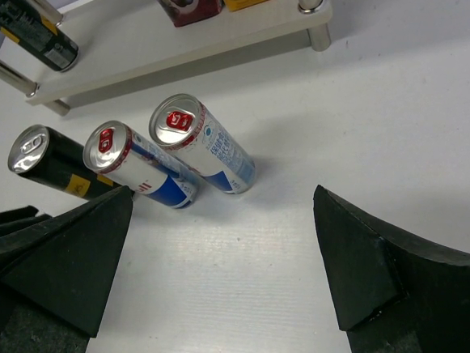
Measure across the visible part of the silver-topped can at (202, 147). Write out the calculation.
True size ≈ 4.7 cm
Edge pixels: (186, 164), (223, 127)
Size in the image = √((223 − 186)² + (164 − 127)²) = 52 px
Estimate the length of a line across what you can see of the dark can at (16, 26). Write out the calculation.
True size ≈ 5.2 cm
Edge pixels: (8, 37), (33, 7)
Size in the image = √((33 − 8)² + (37 − 7)²) = 39 px
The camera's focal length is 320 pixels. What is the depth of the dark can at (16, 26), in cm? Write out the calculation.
Depth = focal length × true size / size in the image = 320 × 5.2 / 39 = 42.7 cm
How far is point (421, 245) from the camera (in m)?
0.081
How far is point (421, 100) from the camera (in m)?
0.323
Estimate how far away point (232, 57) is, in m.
0.456
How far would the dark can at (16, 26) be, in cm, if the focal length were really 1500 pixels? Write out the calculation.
Depth = focal length × true size / size in the image = 1500 × 5.2 / 39 = 200.0 cm
